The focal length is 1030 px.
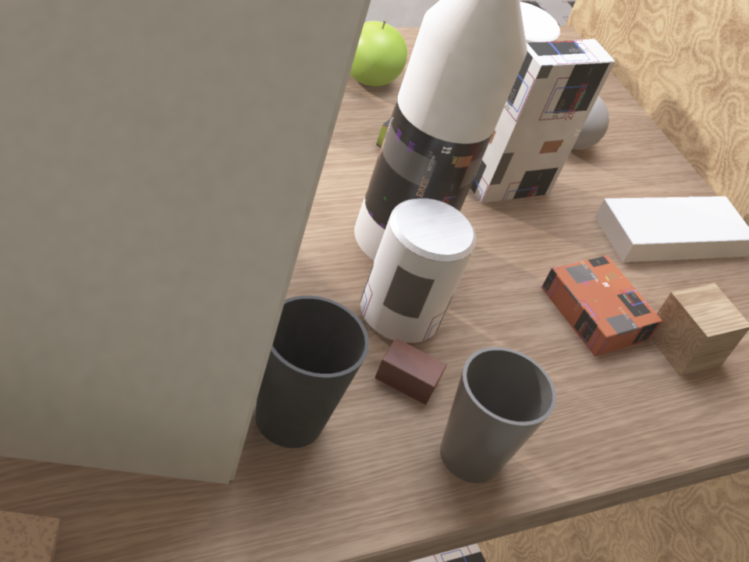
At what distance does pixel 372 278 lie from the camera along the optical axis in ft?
2.890

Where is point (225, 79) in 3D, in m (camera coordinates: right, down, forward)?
(-0.073, -0.099, 0.508)

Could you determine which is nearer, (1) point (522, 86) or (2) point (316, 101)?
(2) point (316, 101)

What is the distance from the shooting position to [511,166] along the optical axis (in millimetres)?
1041

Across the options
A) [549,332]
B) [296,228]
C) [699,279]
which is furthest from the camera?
[699,279]

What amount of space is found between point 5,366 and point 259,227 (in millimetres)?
206

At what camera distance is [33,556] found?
657mm

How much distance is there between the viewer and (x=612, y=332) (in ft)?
3.072

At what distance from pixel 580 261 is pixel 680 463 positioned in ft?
0.709

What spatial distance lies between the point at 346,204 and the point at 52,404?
15.98 inches

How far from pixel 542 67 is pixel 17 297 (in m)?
0.539

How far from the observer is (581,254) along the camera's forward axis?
1.051 m

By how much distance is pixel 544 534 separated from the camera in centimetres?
158.5

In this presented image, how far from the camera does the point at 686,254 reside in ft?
3.548

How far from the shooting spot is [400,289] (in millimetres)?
854

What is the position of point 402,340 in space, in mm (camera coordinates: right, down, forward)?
(24, 52, 893)

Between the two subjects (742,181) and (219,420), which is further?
(742,181)

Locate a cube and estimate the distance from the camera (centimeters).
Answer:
(698, 329), 93.1 centimeters
